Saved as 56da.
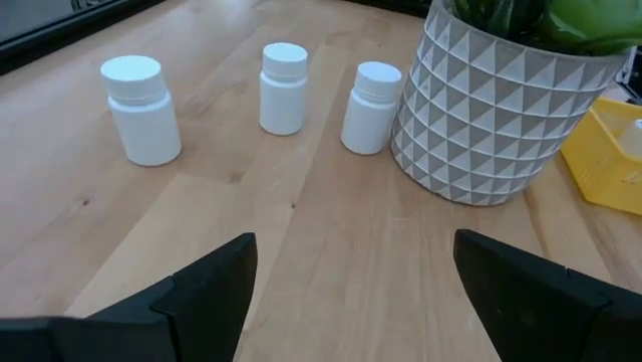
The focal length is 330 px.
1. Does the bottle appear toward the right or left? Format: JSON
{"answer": "left"}
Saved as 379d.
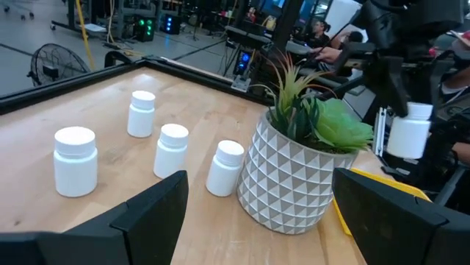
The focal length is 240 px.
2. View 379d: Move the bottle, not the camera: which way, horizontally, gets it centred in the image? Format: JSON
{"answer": "left"}
